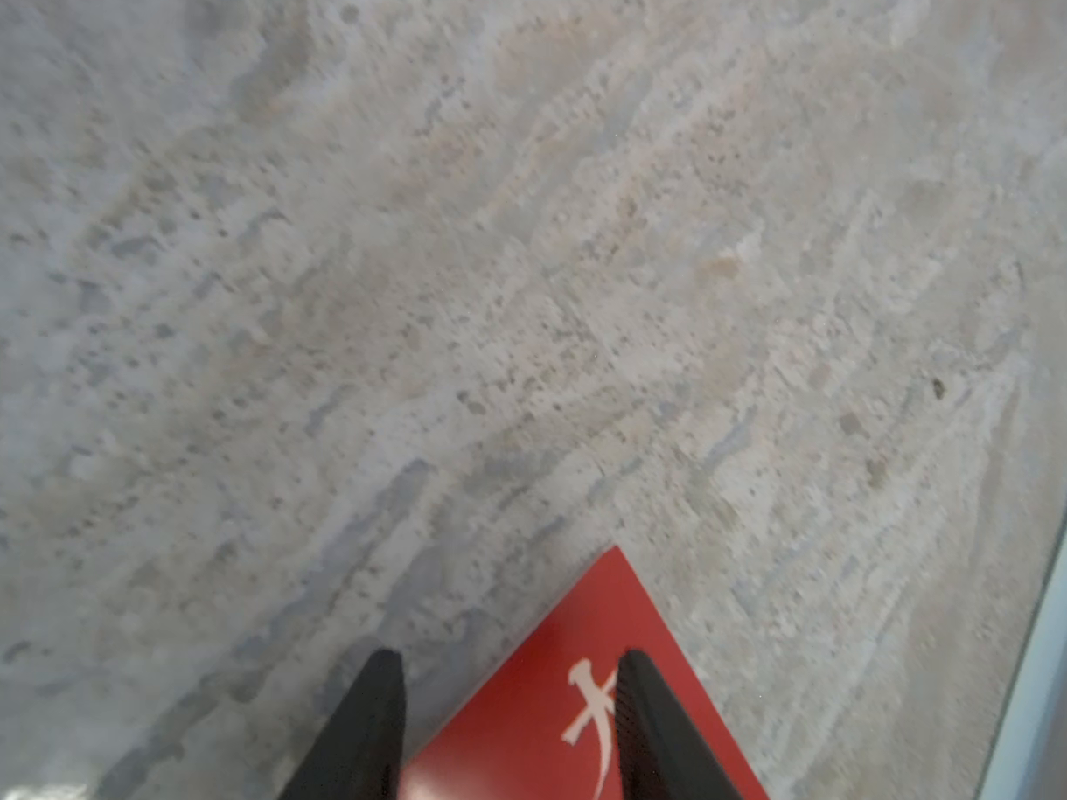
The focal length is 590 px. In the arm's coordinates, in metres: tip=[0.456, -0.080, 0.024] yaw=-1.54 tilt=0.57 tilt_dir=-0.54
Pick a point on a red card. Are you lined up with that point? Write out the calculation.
Red card: pixel (515, 782)
Going straight down, the gripper lands at: (496, 645)
Offset right in the picture ≈ 0.003 m
Offset up in the picture ≈ -0.022 m
Picture right, in the arm's axes = (cos(yaw), sin(yaw)) = (cos(-1.54), sin(-1.54)) = (0.031, -1.000)
Picture up, in the arm's axes = (-sin(yaw), cos(yaw)) = (1.000, 0.031)
Move = offset right × picture right + offset up × picture up = 0.003 × (0.031, -1.000) + (-0.022) × (1.000, 0.031) = (-0.022, -0.004) m
Target = tip + move = (0.456, -0.080) + (-0.022, -0.004) = (0.434, -0.084) m
Distance to move = √((-0.022)² + (-0.004)²) = 0.022 m
Lined up (within 0.02 m)? 0.022 ≥ 0.02, so no
